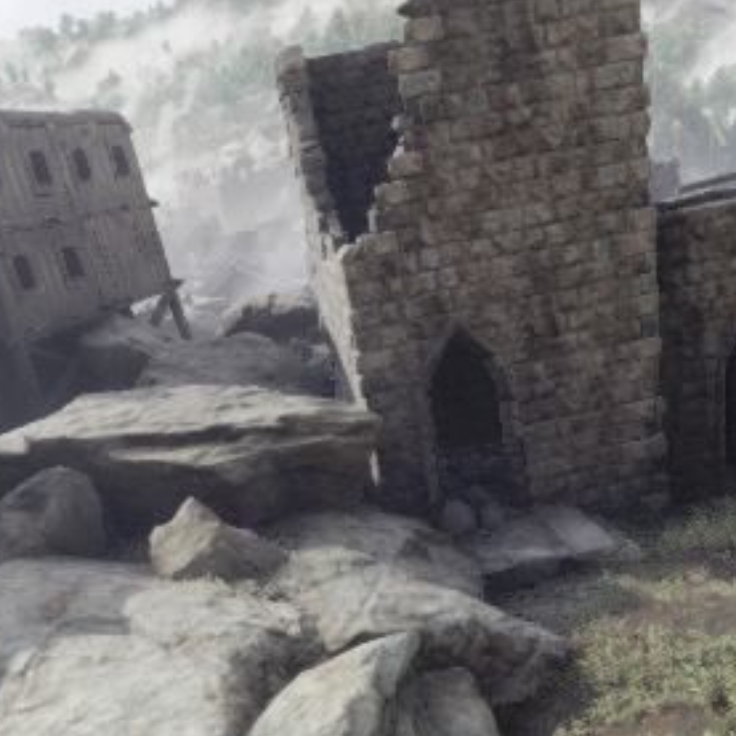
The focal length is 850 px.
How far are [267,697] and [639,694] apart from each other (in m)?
5.02

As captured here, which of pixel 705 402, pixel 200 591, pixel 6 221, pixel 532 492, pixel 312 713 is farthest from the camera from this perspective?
pixel 6 221

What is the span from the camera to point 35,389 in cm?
2354

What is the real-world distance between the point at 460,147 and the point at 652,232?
4.06 meters

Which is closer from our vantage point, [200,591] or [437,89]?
[200,591]

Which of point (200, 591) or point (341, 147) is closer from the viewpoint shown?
point (200, 591)

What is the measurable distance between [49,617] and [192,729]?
3699 mm

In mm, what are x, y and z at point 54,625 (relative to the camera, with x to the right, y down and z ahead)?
(-4120, 3393, 10643)

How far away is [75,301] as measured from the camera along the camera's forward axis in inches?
1034

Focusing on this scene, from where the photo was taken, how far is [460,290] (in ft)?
54.6

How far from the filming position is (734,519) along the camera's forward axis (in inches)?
672

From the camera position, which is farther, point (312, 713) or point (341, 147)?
point (341, 147)

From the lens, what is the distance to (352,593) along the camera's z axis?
465 inches

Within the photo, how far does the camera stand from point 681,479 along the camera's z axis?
19337 mm

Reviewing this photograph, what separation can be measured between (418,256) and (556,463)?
512cm

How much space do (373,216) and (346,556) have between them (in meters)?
6.38

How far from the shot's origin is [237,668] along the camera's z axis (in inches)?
371

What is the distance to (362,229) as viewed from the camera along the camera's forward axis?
21710mm

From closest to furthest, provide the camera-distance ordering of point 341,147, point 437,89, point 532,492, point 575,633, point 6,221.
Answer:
point 575,633, point 437,89, point 532,492, point 341,147, point 6,221

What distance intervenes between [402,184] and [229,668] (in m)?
9.70

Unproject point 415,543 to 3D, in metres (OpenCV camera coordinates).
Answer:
(0.83, 3.08, 14.47)

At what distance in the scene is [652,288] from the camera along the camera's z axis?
17200 millimetres

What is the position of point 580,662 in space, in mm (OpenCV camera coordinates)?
(3094, 4309, 11920)
